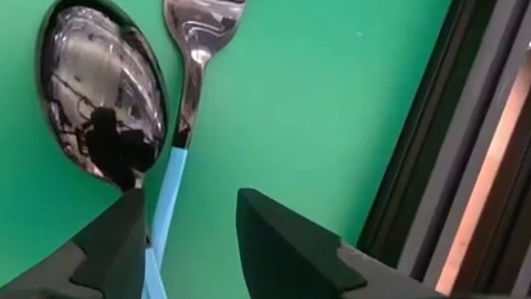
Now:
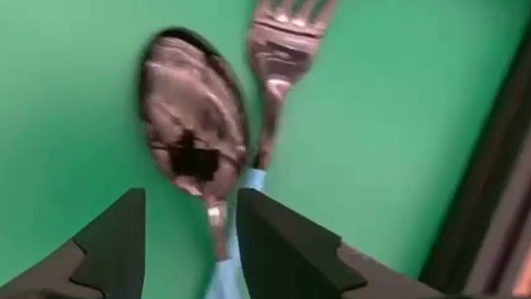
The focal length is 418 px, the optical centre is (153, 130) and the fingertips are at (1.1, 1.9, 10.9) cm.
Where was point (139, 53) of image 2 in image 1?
[44, 23]
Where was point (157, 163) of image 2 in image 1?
[65, 148]
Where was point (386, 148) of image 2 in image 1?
[317, 117]
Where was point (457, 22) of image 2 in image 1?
out of view
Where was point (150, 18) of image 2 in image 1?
out of view
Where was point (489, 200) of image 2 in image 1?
[423, 167]
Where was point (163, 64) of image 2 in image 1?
[71, 37]
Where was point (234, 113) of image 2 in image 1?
[149, 90]
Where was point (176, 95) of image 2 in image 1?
[86, 71]
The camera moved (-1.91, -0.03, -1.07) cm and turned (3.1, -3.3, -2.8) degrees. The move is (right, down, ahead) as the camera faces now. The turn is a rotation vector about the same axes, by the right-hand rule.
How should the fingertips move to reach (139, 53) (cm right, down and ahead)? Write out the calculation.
Match in image 1: (44, 23)
Lens distortion: small
Without the rotation = (44, 23) rotated by (-3.1, 3.3, 2.8) degrees = (75, 44)
Disparity in x = 75 − 139 = -64 px
Pixels from centre = 75 − 153 = -78 px
Depth = (focal length × move right − pixels from centre × move ahead) / disparity = (418 × (-1.91) − (-78) × (-1.07)) / (-64) = (-798.38 − 83.46) / (-64) = -881.84 / (-64) = 13.8 cm
Right of the camera = (x − centre x) × depth / focal length = (139 − 153) × 13.8 / 418 = -0.5 cm
Down from the camera = (y − centre y) × depth / focal length = (53 − 130) × 13.8 / 418 = -2.5 cm
From the fingertips = (right, down, depth) − fingertips = (-0.5, -2.5, 13.8) − (1.1, 1.9, 10.9) = (-1.6, -4.4, 2.9) cm
Between the fingers? no
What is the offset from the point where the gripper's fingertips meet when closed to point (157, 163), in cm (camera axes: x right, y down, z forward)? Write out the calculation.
Match in image 1: (65, 148)
Lens distortion: small
Without the rotation = (65, 148) rotated by (-3.1, 3.3, 2.8) degrees = (88, 167)
Disparity in x = 88 − 157 = -69 px
Pixels from centre = 88 − 153 = -65 px
Depth = (focal length × move right − pixels from centre × move ahead) / disparity = (418 × (-1.91) − (-65) × (-1.07)) / (-69) = (-798.38 − 69.55) / (-69) = -867.93 / (-69) = 12.6 cm
Right of the camera = (x − centre x) × depth / focal length = (157 − 153) × 12.6 / 418 = 0.1 cm
Down from the camera = (y − centre y) × depth / focal length = (163 − 130) × 12.6 / 418 = 1.0 cm
From the fingertips = (right, down, depth) − fingertips = (0.1, 1.0, 12.6) − (1.1, 1.9, 10.9) = (-1.0, -0.9, 1.7) cm
Between the fingers? no
